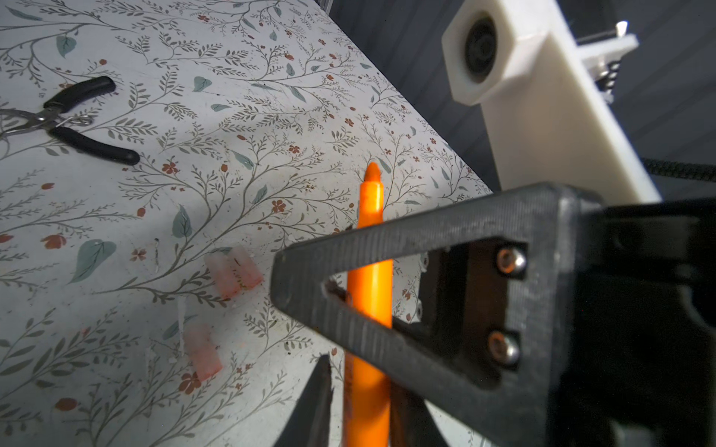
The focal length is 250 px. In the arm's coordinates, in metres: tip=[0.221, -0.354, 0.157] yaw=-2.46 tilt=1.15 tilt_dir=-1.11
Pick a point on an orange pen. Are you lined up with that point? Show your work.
Orange pen: pixel (366, 387)
Spot straight below the gripper: (356, 368)
Gap right in the picture ≈ -0.003 m
Gap up in the picture ≈ -0.007 m
Picture right, in the arm's axes = (cos(yaw), sin(yaw)) = (cos(-2.46), sin(-2.46)) = (-0.777, -0.630)
Picture up, in the arm's axes = (-sin(yaw), cos(yaw)) = (0.630, -0.777)
Move = gap right * picture right + gap up * picture up = -0.003 * (-0.777, -0.630) + (-0.007) * (0.630, -0.777) = (-0.002, 0.007) m
Goal = tip + move = (0.221, -0.354) + (-0.002, 0.007) = (0.219, -0.347) m
Length of the move = sqrt((-0.002)^2 + 0.007^2) = 0.007 m
Lined up (within 0.02 m)? 0.007 < 0.02, so yes
